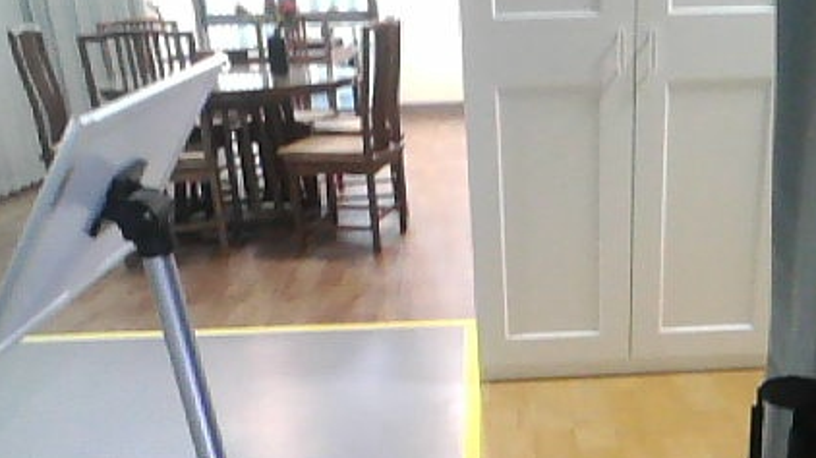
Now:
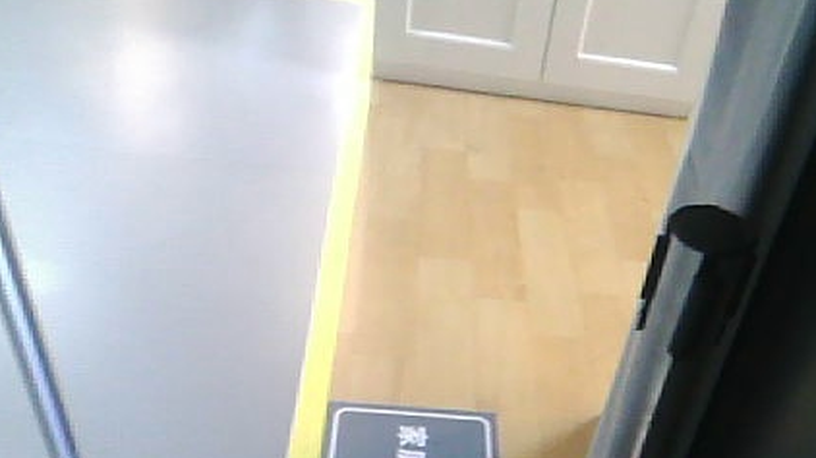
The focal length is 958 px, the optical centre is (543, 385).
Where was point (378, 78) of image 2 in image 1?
[486, 380]
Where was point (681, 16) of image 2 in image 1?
[745, 280]
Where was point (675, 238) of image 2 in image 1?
[767, 403]
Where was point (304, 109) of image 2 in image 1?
[426, 417]
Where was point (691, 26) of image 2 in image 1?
[756, 287]
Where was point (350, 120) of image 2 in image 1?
[467, 419]
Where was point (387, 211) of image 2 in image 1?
out of view
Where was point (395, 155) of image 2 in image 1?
[510, 441]
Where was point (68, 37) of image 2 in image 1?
[223, 395]
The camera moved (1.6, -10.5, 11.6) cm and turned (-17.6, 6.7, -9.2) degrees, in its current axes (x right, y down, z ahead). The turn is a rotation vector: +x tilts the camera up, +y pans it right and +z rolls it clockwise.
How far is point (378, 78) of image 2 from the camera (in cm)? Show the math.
Same point in image 1: (486, 380)
Lens distortion: small
Corrected for the turn = (486, 380) rotated by (17.6, -6.7, 9.2) degrees = (392, 55)
Shift in y = 55 - 78 = -23 px
Pixels from centre = 55 - 385 = -330 px
Depth = (focal length · move down - pixels from centre · move ahead) / shift = (958 · (-10.5) - (-330) · 11.6) / (-23) = (-10059 - (-3828)) / (-23) = -6231 / (-23) = 270.9 cm
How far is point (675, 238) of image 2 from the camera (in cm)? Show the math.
Same point in image 1: (767, 403)
Lens distortion: small
Corrected for the turn = (767, 403) rotated by (17.6, -6.7, 9.2) degrees = (675, 133)
Shift in y = 133 - 238 = -105 px
Pixels from centre = 133 - 385 = -252 px
Depth = (focal length · move down - pixels from centre · move ahead) / shift = (958 · (-10.5) - (-252) · 11.6) / (-105) = (-10059 - (-2923.2)) / (-105) = -7135.8 / (-105) = 68.0 cm
